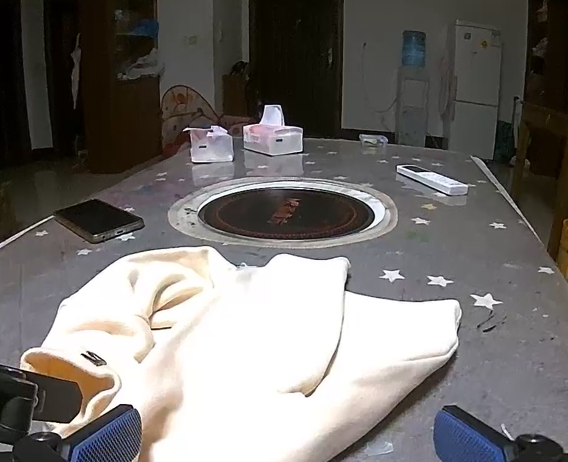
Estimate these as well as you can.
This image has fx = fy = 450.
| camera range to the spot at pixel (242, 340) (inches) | 11.2 |
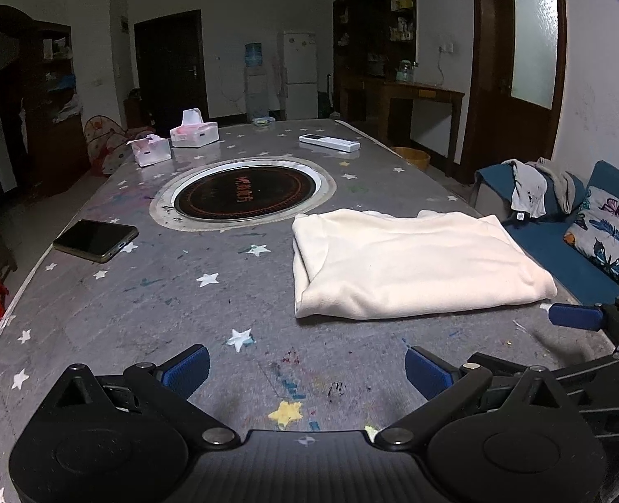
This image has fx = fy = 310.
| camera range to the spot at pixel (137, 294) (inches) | 11.1 |
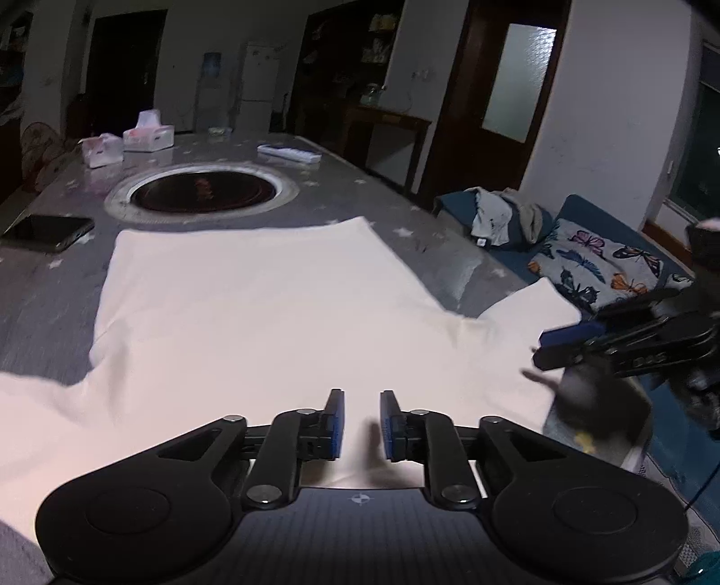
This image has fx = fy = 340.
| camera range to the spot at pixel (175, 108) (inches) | 132.6 |
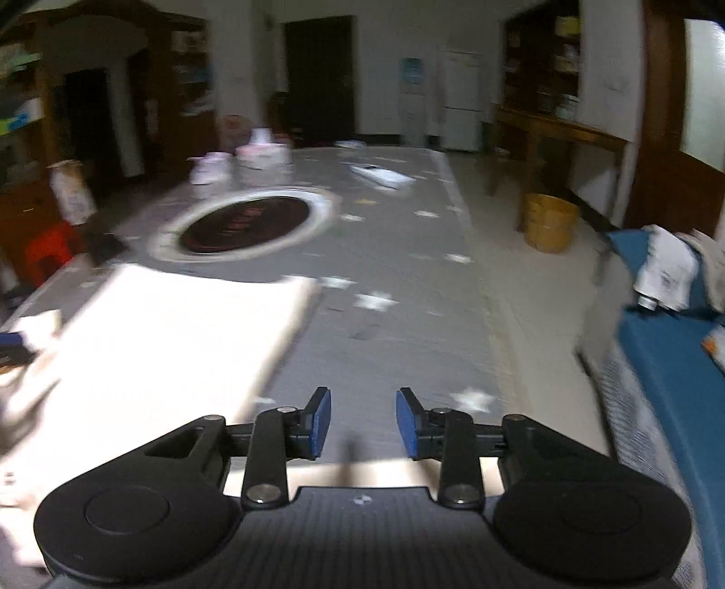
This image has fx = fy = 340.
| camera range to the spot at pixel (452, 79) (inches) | 134.7 |
